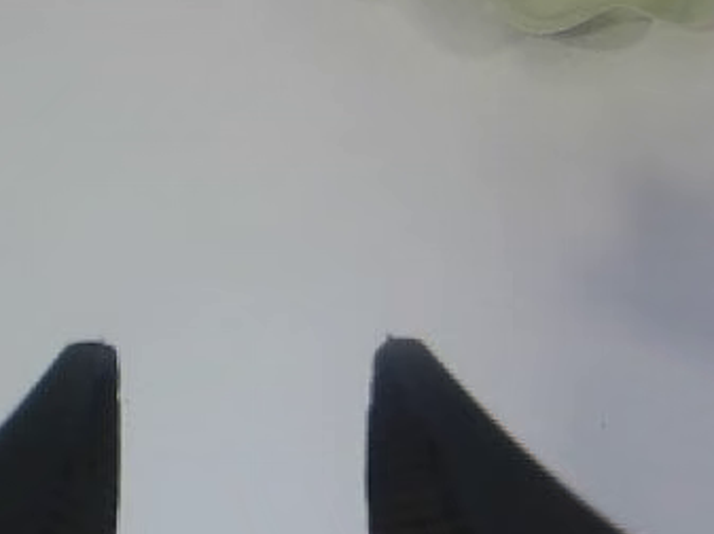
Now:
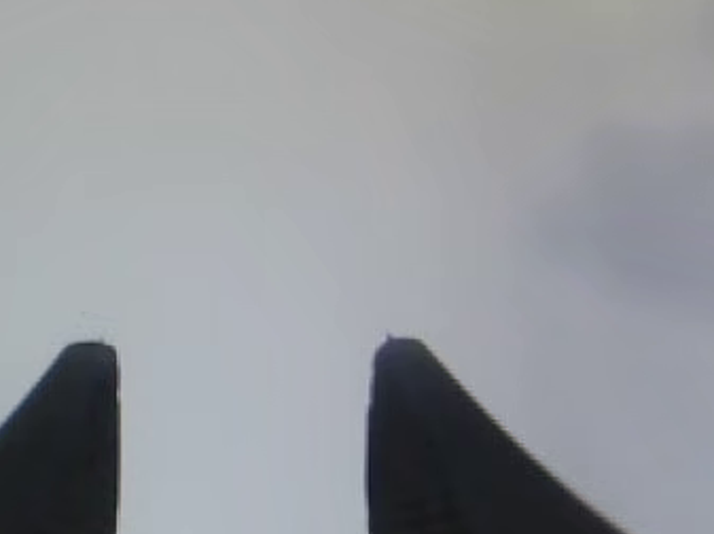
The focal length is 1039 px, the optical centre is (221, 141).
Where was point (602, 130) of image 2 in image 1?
[644, 220]
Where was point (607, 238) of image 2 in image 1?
[652, 330]
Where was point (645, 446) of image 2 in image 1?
out of view
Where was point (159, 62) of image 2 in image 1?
[201, 151]
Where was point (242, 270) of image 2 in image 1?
[284, 360]
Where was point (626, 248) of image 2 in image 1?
[672, 341]
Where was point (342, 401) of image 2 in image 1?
hidden
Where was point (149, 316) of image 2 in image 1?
[191, 406]
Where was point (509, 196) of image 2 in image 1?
[552, 286]
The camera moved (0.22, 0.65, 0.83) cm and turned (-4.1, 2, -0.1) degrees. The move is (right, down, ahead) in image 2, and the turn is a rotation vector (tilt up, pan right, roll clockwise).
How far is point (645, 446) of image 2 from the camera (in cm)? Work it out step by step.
Match in image 1: out of view, so can't triangulate
Depth ≈ 42.1 cm
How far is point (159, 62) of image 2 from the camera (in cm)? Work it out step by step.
Match in image 1: (201, 151)
Lens distortion: small
With the camera's turn undone = (201, 151) rotated by (4.1, -2, 0.1) degrees = (165, 76)
Disparity in y = 76 - 62 = 14 px
Pixels from centre = 76 - 141 = -65 px
Depth = (focal length · move down - pixels from centre · move ahead) / disparity = (1039 · 0.65 - (-65) · 0.83) / 14 = (675.35 - (-53.95)) / 14 = 729.3 / 14 = 52.1 cm
